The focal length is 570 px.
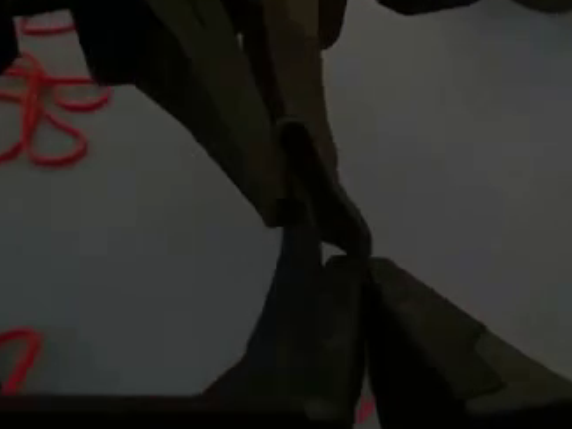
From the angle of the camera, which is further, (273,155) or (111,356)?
(111,356)

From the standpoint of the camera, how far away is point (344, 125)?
0.916 ft

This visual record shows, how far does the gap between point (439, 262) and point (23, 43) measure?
0.261 meters

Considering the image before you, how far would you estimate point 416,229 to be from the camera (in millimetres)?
238

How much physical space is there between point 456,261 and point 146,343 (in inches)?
4.81

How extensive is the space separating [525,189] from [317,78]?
170 millimetres

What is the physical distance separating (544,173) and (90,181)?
20.6cm

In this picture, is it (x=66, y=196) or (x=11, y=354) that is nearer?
(x=11, y=354)

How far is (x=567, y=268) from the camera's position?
0.224 meters

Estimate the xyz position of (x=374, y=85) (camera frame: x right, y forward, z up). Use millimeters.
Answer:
(47, 300, 69)

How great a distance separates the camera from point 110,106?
290 millimetres

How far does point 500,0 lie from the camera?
35.6 cm

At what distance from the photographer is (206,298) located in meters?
0.218

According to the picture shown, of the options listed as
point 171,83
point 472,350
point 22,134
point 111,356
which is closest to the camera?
point 472,350

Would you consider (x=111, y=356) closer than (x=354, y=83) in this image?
Yes

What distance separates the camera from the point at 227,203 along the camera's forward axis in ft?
0.813

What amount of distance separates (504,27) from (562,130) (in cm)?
9.5

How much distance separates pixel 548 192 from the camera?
250mm

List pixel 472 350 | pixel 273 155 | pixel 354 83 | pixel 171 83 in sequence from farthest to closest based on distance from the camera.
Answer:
pixel 354 83, pixel 171 83, pixel 273 155, pixel 472 350

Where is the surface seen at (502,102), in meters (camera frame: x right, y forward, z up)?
(0.113, 0.291, 0.058)

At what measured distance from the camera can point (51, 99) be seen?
11.53 inches

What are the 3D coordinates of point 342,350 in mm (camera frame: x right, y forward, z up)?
(7, 68, -16)
